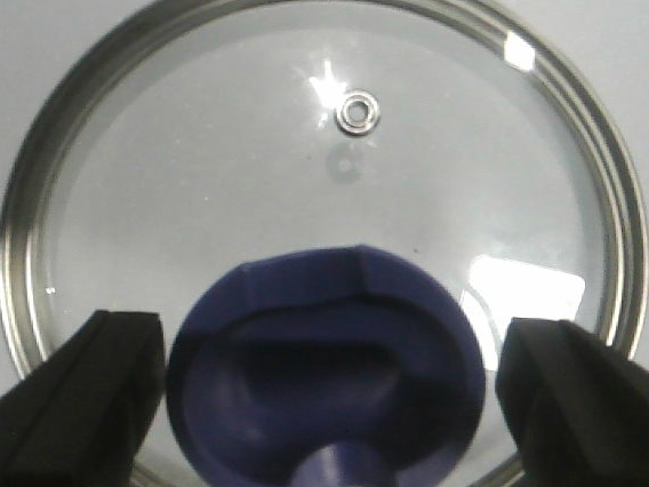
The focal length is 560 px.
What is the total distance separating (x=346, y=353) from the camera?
114 millimetres

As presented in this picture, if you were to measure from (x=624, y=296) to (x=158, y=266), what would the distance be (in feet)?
0.43

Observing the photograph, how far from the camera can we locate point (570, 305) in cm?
16.2

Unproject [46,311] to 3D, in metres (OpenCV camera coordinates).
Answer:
(-0.080, 0.019, 0.163)

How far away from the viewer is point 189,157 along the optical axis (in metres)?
0.15

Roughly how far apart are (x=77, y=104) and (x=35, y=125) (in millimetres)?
12

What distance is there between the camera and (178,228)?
157mm

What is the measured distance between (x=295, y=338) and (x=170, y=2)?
8.9 centimetres

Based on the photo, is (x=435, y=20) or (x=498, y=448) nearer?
(x=435, y=20)

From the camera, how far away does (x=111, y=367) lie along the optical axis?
9.0 cm

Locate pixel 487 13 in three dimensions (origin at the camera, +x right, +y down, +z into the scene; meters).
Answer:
(0.040, -0.057, 0.137)

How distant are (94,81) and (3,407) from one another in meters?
0.09

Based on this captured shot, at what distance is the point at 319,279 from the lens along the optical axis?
0.11m

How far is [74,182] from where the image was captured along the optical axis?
0.15 meters

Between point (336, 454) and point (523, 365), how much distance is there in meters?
0.04

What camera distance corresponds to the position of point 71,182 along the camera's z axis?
0.15 meters

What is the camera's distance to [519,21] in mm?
138

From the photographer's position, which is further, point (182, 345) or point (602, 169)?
point (602, 169)

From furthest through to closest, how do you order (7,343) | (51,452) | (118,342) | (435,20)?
1. (7,343)
2. (435,20)
3. (118,342)
4. (51,452)

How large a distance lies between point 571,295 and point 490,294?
23mm

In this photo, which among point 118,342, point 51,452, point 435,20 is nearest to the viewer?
point 51,452

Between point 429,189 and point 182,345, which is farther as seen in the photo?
point 429,189

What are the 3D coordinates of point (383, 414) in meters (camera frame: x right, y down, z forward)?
(0.012, 0.035, 0.116)
